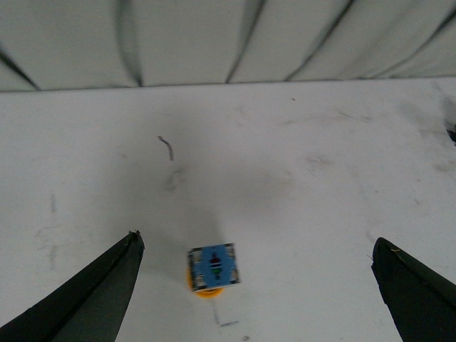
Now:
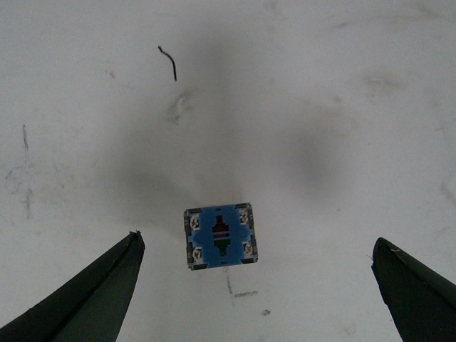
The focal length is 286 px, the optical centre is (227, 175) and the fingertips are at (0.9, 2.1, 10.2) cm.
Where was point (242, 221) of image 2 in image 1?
[228, 256]
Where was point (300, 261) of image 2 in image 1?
[269, 294]
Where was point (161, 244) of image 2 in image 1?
[162, 285]
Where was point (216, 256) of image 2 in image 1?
[213, 280]
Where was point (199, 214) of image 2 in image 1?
[200, 251]
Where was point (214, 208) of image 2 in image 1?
[210, 247]
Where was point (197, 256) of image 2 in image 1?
[200, 280]
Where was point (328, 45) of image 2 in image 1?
[280, 136]
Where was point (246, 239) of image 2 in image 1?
[232, 267]
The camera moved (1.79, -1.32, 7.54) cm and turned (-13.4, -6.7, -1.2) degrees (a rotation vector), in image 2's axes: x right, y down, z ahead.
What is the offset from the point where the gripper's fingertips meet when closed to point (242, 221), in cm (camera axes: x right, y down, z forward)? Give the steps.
Match in image 1: (228, 256)
Lens distortion: small
With the camera's turn undone = (228, 256) rotated by (13.4, 6.7, 1.2) degrees = (260, 188)
Parallax in y = 188 - 221 = -33 px
Pixels from centre = 188 - 175 = 13 px
Depth = (focal length · move down - pixels from centre · move ahead) / parallax = (286 · (-1.32) - 13 · 7.54) / (-33) = (-377.52 - 98.02) / (-33) = -475.54 / (-33) = 14.4 cm
Right of the camera = (x - centre x) · depth / focal length = (242 - 227) · 14.4 / 286 = 0.8 cm
Down from the camera = (y - centre y) · depth / focal length = (221 - 175) · 14.4 / 286 = 2.3 cm
Offset = (right, down, depth) - fingertips = (0.8, 2.3, 14.4) - (0.9, 2.1, 10.2) = (-0.1, 0.2, 4.2) cm
Would closing now pinch that exact spot? no
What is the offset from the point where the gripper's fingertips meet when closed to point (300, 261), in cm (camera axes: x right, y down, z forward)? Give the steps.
Match in image 1: (269, 294)
Lens distortion: small
With the camera's turn undone = (269, 294) rotated by (13.4, 6.7, 1.2) degrees = (298, 224)
Parallax in y = 224 - 261 = -37 px
Pixels from centre = 224 - 175 = 49 px
Depth = (focal length · move down - pixels from centre · move ahead) / parallax = (286 · (-1.32) - 49 · 7.54) / (-37) = (-377.52 - 369.46) / (-37) = -746.98 / (-37) = 20.2 cm
Right of the camera = (x - centre x) · depth / focal length = (300 - 227) · 20.2 / 286 = 5.2 cm
Down from the camera = (y - centre y) · depth / focal length = (261 - 175) · 20.2 / 286 = 6.1 cm
Offset = (right, down, depth) - fingertips = (5.2, 6.1, 20.2) - (0.9, 2.1, 10.2) = (4.3, 4.0, 10.0) cm
Would closing now pinch that exact spot? no
